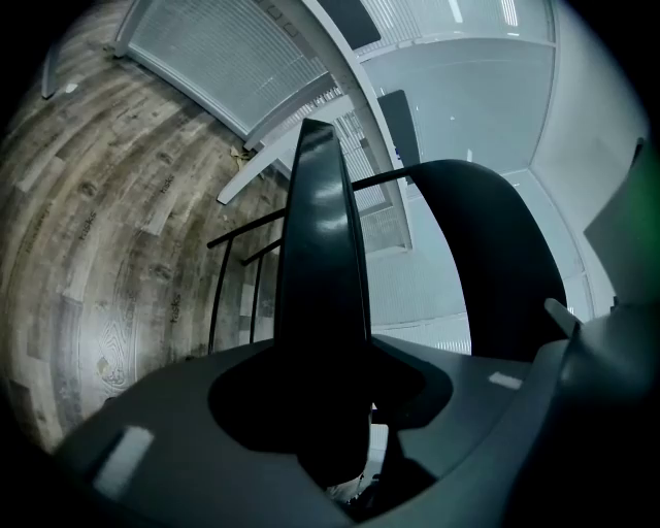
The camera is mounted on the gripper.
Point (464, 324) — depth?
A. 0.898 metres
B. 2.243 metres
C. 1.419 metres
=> A.
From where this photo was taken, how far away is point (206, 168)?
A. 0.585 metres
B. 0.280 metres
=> A.
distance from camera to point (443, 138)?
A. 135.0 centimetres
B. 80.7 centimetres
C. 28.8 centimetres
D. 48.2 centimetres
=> B.
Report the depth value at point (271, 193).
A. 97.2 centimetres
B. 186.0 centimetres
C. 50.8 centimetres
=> A.
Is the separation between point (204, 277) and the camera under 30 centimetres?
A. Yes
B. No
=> B.
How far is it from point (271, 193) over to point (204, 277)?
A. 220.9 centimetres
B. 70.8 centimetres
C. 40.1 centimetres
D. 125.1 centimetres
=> B.
